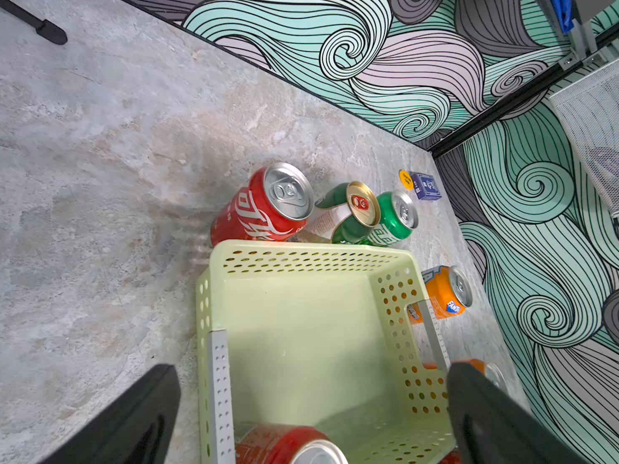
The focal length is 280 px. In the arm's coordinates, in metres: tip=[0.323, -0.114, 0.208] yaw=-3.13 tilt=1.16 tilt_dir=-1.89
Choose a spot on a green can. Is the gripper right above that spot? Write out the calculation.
Green can: pixel (396, 226)
Spot straight below the gripper: (166, 399)
Gap right in the image ≈ 0.203 m
Gap up in the image ≈ 0.178 m
Image right, in the arm's axes = (cos(yaw), sin(yaw)) = (cos(-3.13), sin(-3.13)) = (-1.000, -0.012)
Image up, in the arm's axes = (-sin(yaw), cos(yaw)) = (0.012, -1.000)
Move = gap right × image right + gap up × image up = 0.203 × (-1.000, -0.012) + 0.178 × (0.012, -1.000) = (-0.201, -0.180) m
Target = tip + move = (0.323, -0.114) + (-0.201, -0.180) = (0.122, -0.294) m
Distance to move = √((-0.201)² + (-0.180)²) = 0.270 m
Lined up (within 0.02 m)? 0.270 ≥ 0.02, so no
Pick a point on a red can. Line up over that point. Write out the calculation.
Red can: pixel (271, 207)
Spot straight below the gripper: (166, 399)
Gap right in the image ≈ 0.022 m
Gap up in the image ≈ 0.127 m
Image right, in the arm's axes = (cos(yaw), sin(yaw)) = (cos(-3.13), sin(-3.13)) = (-1.000, -0.012)
Image up, in the arm's axes = (-sin(yaw), cos(yaw)) = (0.012, -1.000)
Move = gap right × image right + gap up × image up = 0.022 × (-1.000, -0.012) + 0.127 × (0.012, -1.000) = (-0.020, -0.127) m
Target = tip + move = (0.323, -0.114) + (-0.020, -0.127) = (0.303, -0.241) m
Distance to move = √((-0.020)² + (-0.127)²) = 0.129 m
Lined up to begin with (within 0.02 m)? 0.129 ≥ 0.02, so no
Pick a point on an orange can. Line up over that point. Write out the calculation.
Orange can: pixel (446, 281)
Spot straight below the gripper: (166, 399)
Gap right in the image ≈ 0.289 m
Gap up in the image ≈ 0.128 m
Image right, in the arm's axes = (cos(yaw), sin(yaw)) = (cos(-3.13), sin(-3.13)) = (-1.000, -0.012)
Image up, in the arm's axes = (-sin(yaw), cos(yaw)) = (0.012, -1.000)
Move = gap right × image right + gap up × image up = 0.289 × (-1.000, -0.012) + 0.128 × (0.012, -1.000) = (-0.287, -0.131) m
Target = tip + move = (0.323, -0.114) + (-0.287, -0.131) = (0.036, -0.245) m
Distance to move = √((-0.287)² + (-0.131)²) = 0.315 m
Lined up to begin with (within 0.02 m)? 0.315 ≥ 0.02, so no
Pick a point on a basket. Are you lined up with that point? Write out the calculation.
Basket: pixel (301, 308)
Spot straight below the gripper: (166, 399)
Gap right in the image ≈ 0.130 m
Gap up in the image ≈ 0.092 m
Image right, in the arm's axes = (cos(yaw), sin(yaw)) = (cos(-3.13), sin(-3.13)) = (-1.000, -0.012)
Image up, in the arm's axes = (-sin(yaw), cos(yaw)) = (0.012, -1.000)
Move = gap right × image right + gap up × image up = 0.130 × (-1.000, -0.012) + 0.092 × (0.012, -1.000) = (-0.129, -0.094) m
Target = tip + move = (0.323, -0.114) + (-0.129, -0.094) = (0.194, -0.208) m
Distance to move = √((-0.129)² + (-0.094)²) = 0.160 m
Lined up (within 0.02 m)? 0.160 ≥ 0.02, so no
